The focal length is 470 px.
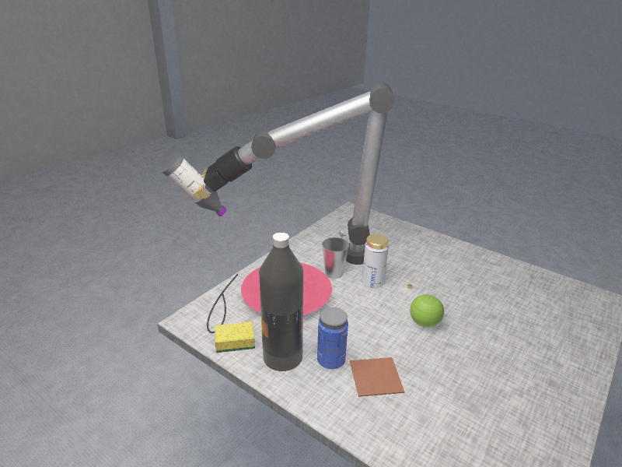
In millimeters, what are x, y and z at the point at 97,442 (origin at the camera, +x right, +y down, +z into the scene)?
(-731, 715, 1596)

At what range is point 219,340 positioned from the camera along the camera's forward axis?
40.48 inches

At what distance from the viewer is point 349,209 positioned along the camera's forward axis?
64.68 inches

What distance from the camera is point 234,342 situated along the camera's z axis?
1.035 meters

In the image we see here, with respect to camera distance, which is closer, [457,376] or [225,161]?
[457,376]

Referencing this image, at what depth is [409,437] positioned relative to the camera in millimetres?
867

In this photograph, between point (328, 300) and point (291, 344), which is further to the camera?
point (328, 300)

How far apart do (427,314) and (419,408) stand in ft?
0.759

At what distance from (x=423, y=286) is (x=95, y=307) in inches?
64.32

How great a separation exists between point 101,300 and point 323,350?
163.2 centimetres

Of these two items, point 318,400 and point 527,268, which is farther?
point 527,268

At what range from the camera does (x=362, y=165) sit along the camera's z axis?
121.8cm

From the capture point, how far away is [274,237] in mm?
876

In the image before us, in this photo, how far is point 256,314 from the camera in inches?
45.56

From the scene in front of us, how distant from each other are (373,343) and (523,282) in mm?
507

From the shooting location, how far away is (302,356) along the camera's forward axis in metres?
1.025

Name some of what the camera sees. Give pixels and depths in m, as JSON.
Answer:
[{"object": "cup", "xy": [334, 258], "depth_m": 1.244}, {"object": "bottle", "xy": [281, 306], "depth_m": 0.908}, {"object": "sponge", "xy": [234, 337], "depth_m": 1.038}]

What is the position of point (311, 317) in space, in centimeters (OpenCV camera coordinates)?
(0.1, 20.8, 114.9)
